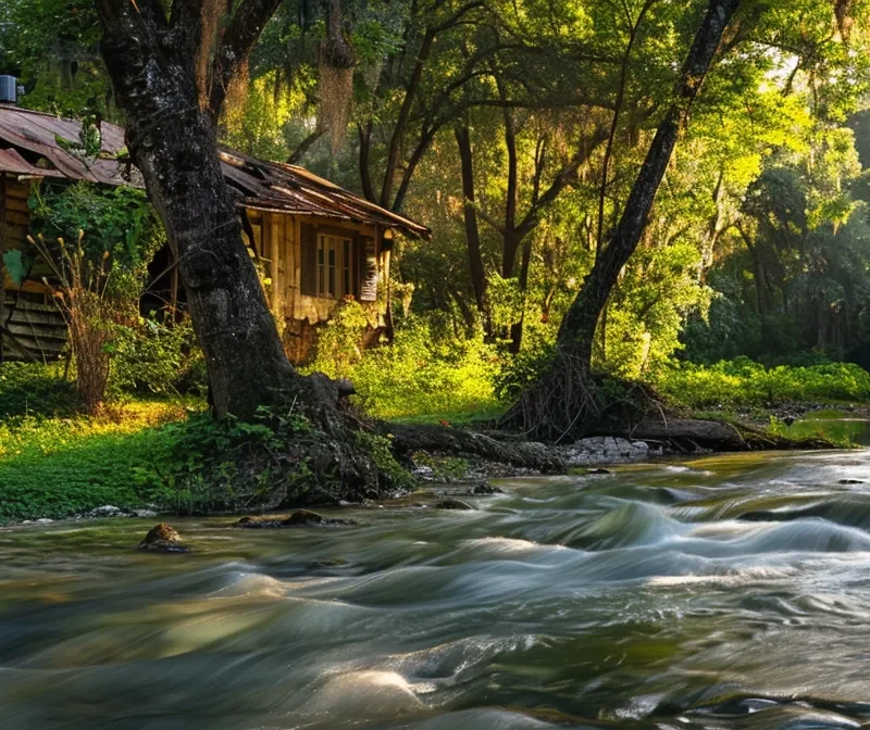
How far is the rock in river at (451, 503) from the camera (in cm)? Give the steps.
Opposite edges: (434, 505), (473, 506)
Actual span ≈ 30.6 cm
Span in pixels = √((473 − 434)² + (506 − 505)²) = 39 px
Focal length ≈ 1130 px
Distance = focal length × actual span ÷ span in pixels = 1130 × 30.6 ÷ 39 = 886.6 cm
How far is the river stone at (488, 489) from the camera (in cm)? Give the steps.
Opposite edges: (468, 491), (504, 491)
Actual span ≈ 31.9 cm
Span in pixels = 504 − 468 = 36 px
Distance = focal length × actual span ÷ span in pixels = 1130 × 31.9 ÷ 36 = 1001.3 cm
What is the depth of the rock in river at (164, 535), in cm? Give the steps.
Opposite edges: (139, 545), (189, 548)
Actual span ≈ 32.2 cm
Span in pixels = √((189 − 139)² + (548 − 545)²) = 50 px
Distance = focal length × actual span ÷ span in pixels = 1130 × 32.2 ÷ 50 = 727.7 cm
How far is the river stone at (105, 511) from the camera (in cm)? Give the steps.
Opposite edges: (88, 513), (122, 511)
Actual span ≈ 27.2 cm
Span in pixels = √((122 − 88)² + (513 − 511)²) = 34 px
Distance = focal length × actual span ÷ span in pixels = 1130 × 27.2 ÷ 34 = 904.0 cm
